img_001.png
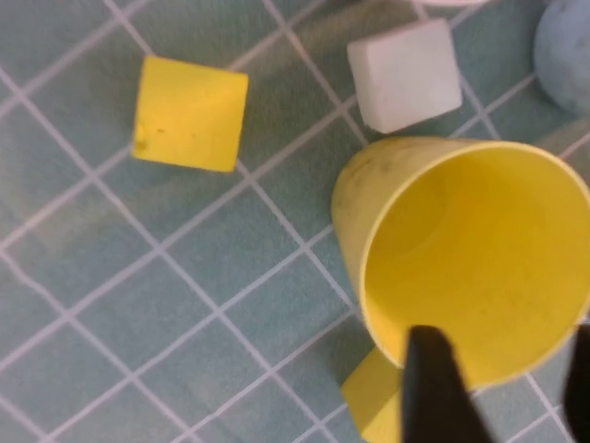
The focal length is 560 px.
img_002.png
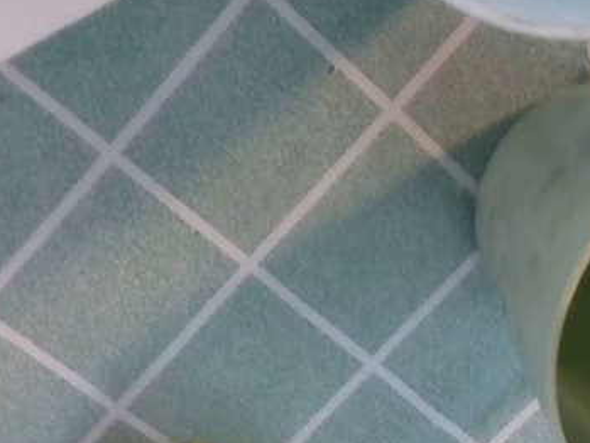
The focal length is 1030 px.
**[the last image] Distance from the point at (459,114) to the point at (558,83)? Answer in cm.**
2.3 cm

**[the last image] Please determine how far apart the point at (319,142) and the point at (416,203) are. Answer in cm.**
2.8 cm

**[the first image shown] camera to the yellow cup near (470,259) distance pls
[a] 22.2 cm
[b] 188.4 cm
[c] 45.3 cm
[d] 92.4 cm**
[a]

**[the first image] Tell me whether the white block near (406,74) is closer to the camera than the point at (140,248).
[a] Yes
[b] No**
[a]

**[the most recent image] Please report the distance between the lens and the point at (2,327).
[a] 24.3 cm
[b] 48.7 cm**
[a]

